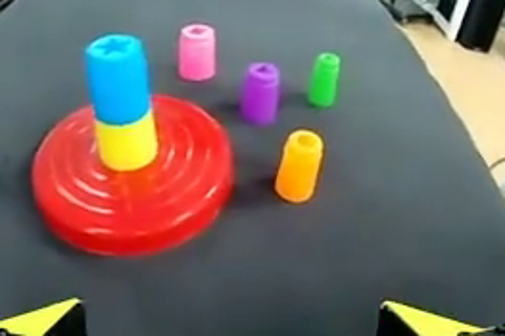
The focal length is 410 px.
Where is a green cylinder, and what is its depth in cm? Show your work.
Location: (323, 83)
Opposite edges: (324, 54), (324, 106)
Size in the image = 106 - 54 = 52 px
Physical size ≈ 5.6 cm
Distance = focal length × physical size / size in the image = 410 × 5.6 / 52 = 44.2 cm
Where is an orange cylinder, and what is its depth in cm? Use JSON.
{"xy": [302, 146], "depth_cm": 30.1}
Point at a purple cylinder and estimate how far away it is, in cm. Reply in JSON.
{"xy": [260, 89], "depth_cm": 37.9}
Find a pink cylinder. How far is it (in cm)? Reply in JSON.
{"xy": [196, 45], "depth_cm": 43.2}
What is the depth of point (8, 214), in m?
0.300
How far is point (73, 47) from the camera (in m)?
0.508
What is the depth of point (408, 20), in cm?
249.3
